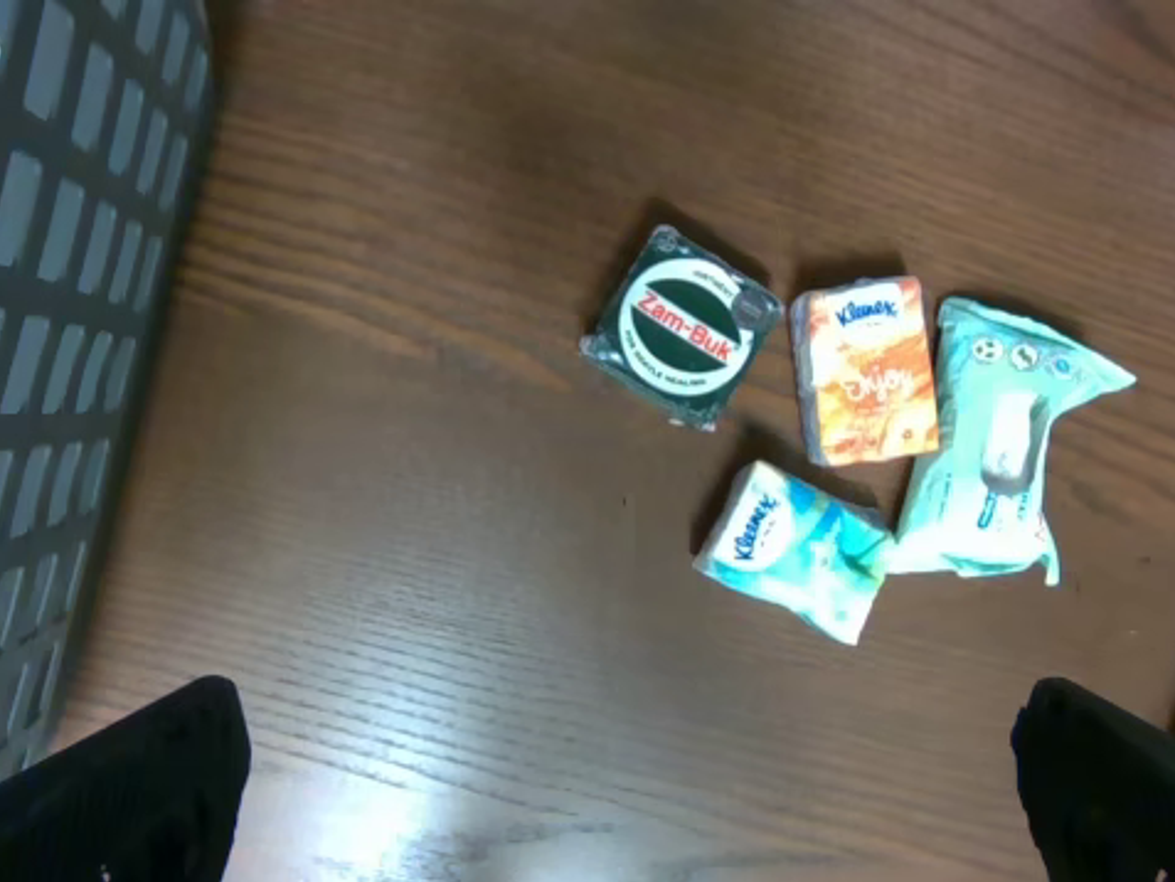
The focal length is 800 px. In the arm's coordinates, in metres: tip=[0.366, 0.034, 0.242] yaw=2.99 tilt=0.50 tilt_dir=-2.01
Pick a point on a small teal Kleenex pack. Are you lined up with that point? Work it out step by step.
Small teal Kleenex pack: at (796, 545)
Going straight down, the gripper lands at: (531, 533)
Offset right in the picture ≈ 0.105 m
Offset up in the picture ≈ -0.002 m
Picture right, in the arm's axes = (cos(yaw), sin(yaw)) = (cos(2.99), sin(2.99)) = (-0.989, 0.151)
Picture up, in the arm's axes = (-sin(yaw), cos(yaw)) = (-0.151, -0.989)
Move = offset right · picture right + offset up · picture up = 0.105 · (-0.989, 0.151) + (-0.002) · (-0.151, -0.989) = (-0.104, 0.018) m
New position = tip + move = (0.366, 0.034) + (-0.104, 0.018) = (0.262, 0.052) m
Distance to move = √((-0.104)² + 0.018²) = 0.106 m
Lined up (within 0.02 m)? 0.106 ≥ 0.02, so no
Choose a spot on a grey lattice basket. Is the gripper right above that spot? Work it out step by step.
Grey lattice basket: at (18, 107)
Going straight down, the gripper lands at: (531, 533)
Offset right in the picture ≈ -0.122 m
Offset up in the picture ≈ 0.109 m
Picture right, in the arm's axes = (cos(yaw), sin(yaw)) = (cos(2.99), sin(2.99)) = (-0.989, 0.151)
Picture up, in the arm's axes = (-sin(yaw), cos(yaw)) = (-0.151, -0.989)
Move = offset right · picture right + offset up · picture up = -0.122 · (-0.989, 0.151) + 0.109 · (-0.151, -0.989) = (0.104, -0.126) m
New position = tip + move = (0.366, 0.034) + (0.104, -0.126) = (0.470, -0.092) m
Distance to move = √(0.104² + (-0.126)²) = 0.163 m
Lined up (within 0.02 m)? 0.163 ≥ 0.02, so no
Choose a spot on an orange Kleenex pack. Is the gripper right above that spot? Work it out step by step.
Orange Kleenex pack: at (860, 343)
Going straight down, the gripper lands at: (531, 533)
Offset right in the picture ≈ 0.131 m
Offset up in the picture ≈ 0.081 m
Picture right, in the arm's axes = (cos(yaw), sin(yaw)) = (cos(2.99), sin(2.99)) = (-0.989, 0.151)
Picture up, in the arm's axes = (-sin(yaw), cos(yaw)) = (-0.151, -0.989)
Move = offset right · picture right + offset up · picture up = 0.131 · (-0.989, 0.151) + 0.081 · (-0.151, -0.989) = (-0.142, -0.060) m
New position = tip + move = (0.366, 0.034) + (-0.142, -0.060) = (0.224, -0.026) m
Distance to move = √((-0.142)² + (-0.060)²) = 0.154 m
Lined up (within 0.02 m)? 0.154 ≥ 0.02, so no
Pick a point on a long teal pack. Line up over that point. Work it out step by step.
Long teal pack: at (1021, 373)
Going straight down, the gripper lands at: (531, 533)
Offset right in the picture ≈ 0.202 m
Offset up in the picture ≈ 0.070 m
Picture right, in the arm's axes = (cos(yaw), sin(yaw)) = (cos(2.99), sin(2.99)) = (-0.989, 0.151)
Picture up, in the arm's axes = (-sin(yaw), cos(yaw)) = (-0.151, -0.989)
Move = offset right · picture right + offset up · picture up = 0.202 · (-0.989, 0.151) + 0.070 · (-0.151, -0.989) = (-0.210, -0.039) m
New position = tip + move = (0.366, 0.034) + (-0.210, -0.039) = (0.156, -0.005) m
Distance to move = √((-0.210)² + (-0.039)²) = 0.214 m
Lined up to begin with (within 0.02 m)? 0.214 ≥ 0.02, so no
